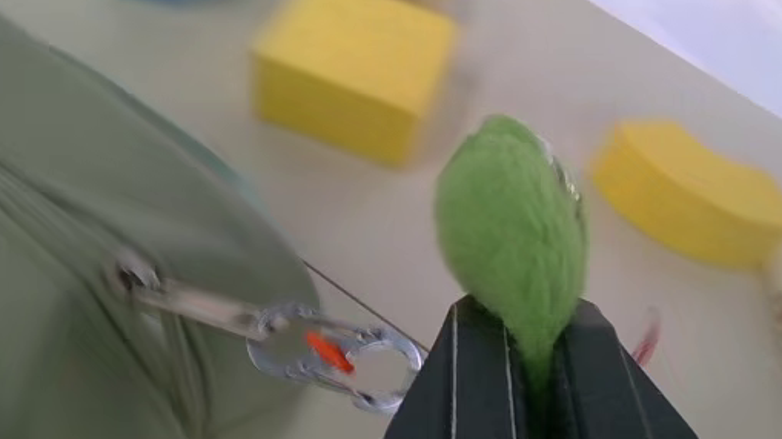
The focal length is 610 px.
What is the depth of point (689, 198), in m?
0.399
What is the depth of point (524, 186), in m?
0.077
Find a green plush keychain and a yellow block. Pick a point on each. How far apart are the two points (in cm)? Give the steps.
Green plush keychain: pixel (509, 211), depth ≈ 7.7 cm
Yellow block: pixel (718, 211), depth ≈ 39.8 cm
Difference across the image ≈ 16.6 cm
Depth difference = 39.8 - 7.7 = 32.1 cm
Distance = √(difference across the image² + depth difference²) = √(16.6² + 32.1²) = 36.1 cm
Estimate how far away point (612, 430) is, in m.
0.063
